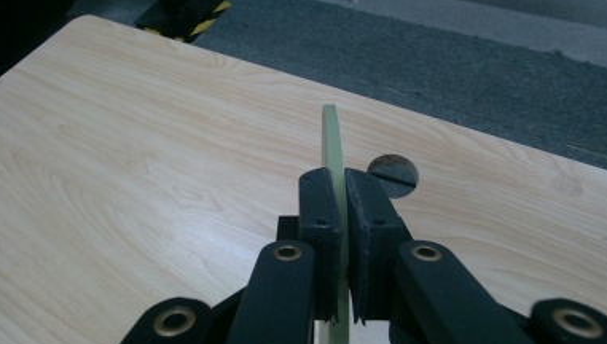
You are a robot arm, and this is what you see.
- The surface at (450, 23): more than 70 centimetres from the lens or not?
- yes
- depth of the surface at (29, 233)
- 34.9 centimetres.
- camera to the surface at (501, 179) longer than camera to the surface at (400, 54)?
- no
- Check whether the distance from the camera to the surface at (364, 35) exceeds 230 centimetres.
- no
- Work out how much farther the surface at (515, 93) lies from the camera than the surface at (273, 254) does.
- It's 103.5 centimetres farther away.
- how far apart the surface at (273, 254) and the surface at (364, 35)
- Just about 139.5 centimetres.
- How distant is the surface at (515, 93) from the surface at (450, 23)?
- Around 39.4 centimetres.
